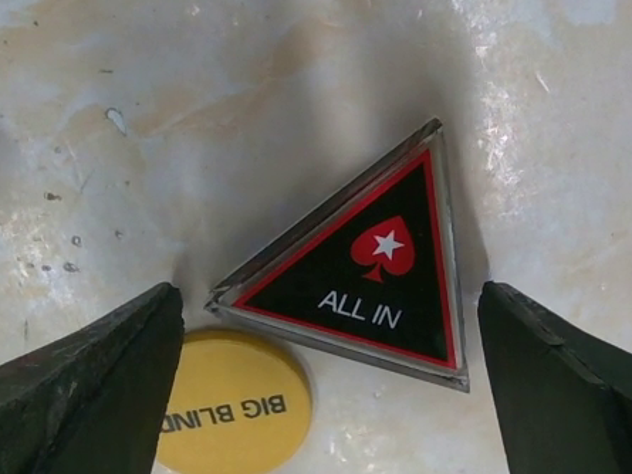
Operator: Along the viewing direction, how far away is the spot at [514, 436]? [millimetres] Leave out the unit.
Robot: 121
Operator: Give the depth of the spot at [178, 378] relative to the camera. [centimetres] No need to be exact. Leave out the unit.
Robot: 16
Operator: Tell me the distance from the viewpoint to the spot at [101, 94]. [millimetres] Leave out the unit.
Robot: 133
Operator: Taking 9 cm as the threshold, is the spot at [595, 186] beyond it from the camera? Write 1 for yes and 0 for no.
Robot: 1
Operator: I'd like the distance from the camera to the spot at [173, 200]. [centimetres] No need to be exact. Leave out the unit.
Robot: 14
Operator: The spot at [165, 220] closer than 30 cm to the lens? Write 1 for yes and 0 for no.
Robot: 1
